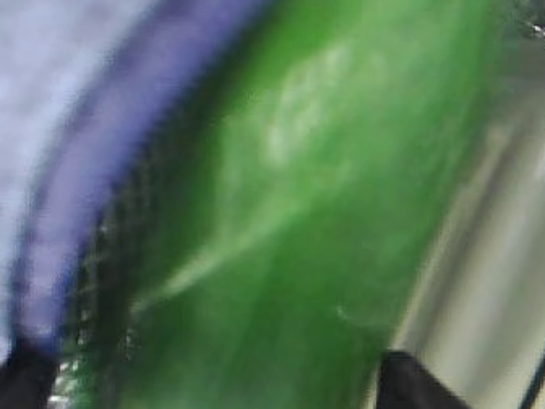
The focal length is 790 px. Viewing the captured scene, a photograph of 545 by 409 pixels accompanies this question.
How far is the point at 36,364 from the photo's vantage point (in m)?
0.097

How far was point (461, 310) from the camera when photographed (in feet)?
0.436

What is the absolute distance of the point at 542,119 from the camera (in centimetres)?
12.6

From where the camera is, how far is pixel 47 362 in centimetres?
9.8

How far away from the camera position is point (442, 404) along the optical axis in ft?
0.308

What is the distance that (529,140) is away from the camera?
12.6 centimetres

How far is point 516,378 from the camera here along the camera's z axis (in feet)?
0.446

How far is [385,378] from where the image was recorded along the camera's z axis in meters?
0.107
